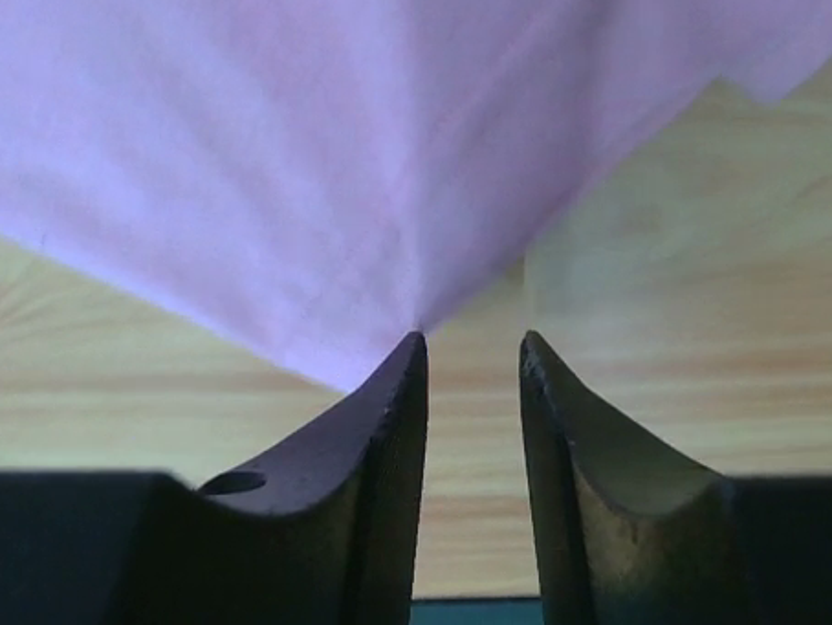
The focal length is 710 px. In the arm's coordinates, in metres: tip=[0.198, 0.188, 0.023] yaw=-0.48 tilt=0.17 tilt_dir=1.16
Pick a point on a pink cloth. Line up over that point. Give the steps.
Pink cloth: at (281, 76)
Spot straight below the gripper: (475, 314)
Gap right in the picture ≈ -0.032 m
Gap up in the picture ≈ 0.058 m
Picture right, in the arm's axes = (cos(yaw), sin(yaw)) = (cos(-0.48), sin(-0.48)) = (0.887, -0.462)
Picture up, in the arm's axes = (-sin(yaw), cos(yaw)) = (0.462, 0.887)
Move = gap right * picture right + gap up * picture up = -0.032 * (0.887, -0.462) + 0.058 * (0.462, 0.887) = (-0.002, 0.066) m
Target = tip + move = (0.198, 0.188) + (-0.002, 0.066) = (0.196, 0.254) m
Length of the move = sqrt((-0.002)^2 + 0.066^2) = 0.066 m
Lined up to begin with (within 0.02 m)? 0.066 >= 0.02, so no
